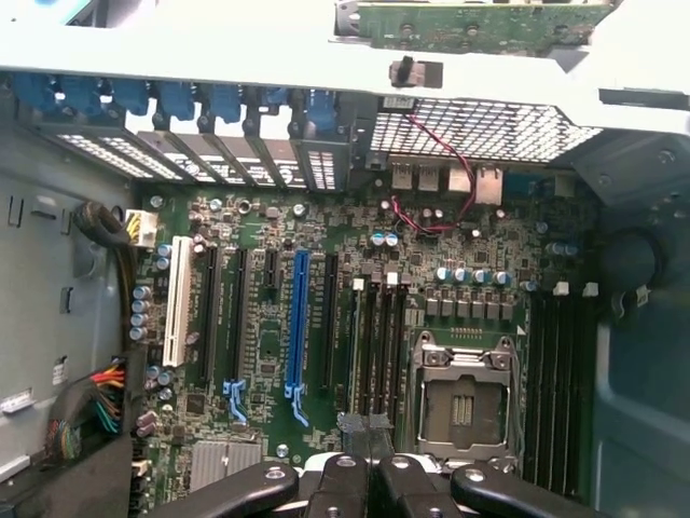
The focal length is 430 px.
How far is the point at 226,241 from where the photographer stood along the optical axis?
0.297 meters

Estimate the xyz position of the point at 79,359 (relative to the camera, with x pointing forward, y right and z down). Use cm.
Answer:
(24.8, -15.6, 5.7)

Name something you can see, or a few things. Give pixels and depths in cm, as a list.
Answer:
- open processor socket (464, 404): 29.0 cm
- ram (485, 23): 25.9 cm

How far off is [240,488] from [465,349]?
235 millimetres

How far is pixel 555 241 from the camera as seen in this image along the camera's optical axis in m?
0.299

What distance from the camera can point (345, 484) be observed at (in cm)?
8.6

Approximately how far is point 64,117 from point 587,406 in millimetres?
354

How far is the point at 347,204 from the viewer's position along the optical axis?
0.299 meters

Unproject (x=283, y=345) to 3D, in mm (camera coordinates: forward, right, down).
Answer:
(294, -42, 56)

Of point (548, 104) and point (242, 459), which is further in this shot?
point (242, 459)

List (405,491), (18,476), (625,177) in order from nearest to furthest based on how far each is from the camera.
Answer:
(405,491)
(18,476)
(625,177)

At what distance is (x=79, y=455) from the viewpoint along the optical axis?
224 millimetres

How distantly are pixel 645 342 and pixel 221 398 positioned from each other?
0.897 ft

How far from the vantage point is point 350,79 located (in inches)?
5.87

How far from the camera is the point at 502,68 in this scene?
149mm

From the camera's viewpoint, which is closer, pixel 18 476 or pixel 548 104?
pixel 548 104

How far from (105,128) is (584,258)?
0.999 feet

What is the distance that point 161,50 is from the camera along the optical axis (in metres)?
0.148
